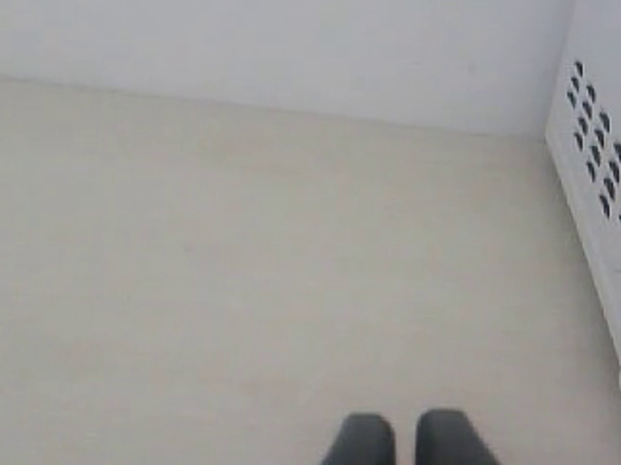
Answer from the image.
the spot at x=56, y=200 camera depth (millimetres): 525
measured depth of the spot at x=448, y=81 (millimetres): 617
camera depth of the spot at x=589, y=350 (millimetres): 443
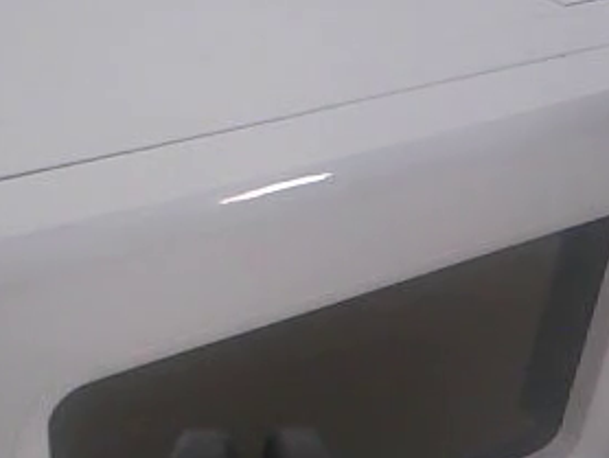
the spot at x=522, y=71 camera depth (millimetres): 338
measured depth of the spot at x=12, y=307 (millimetres): 256
camera depth of the spot at x=123, y=152 (millimetres): 292
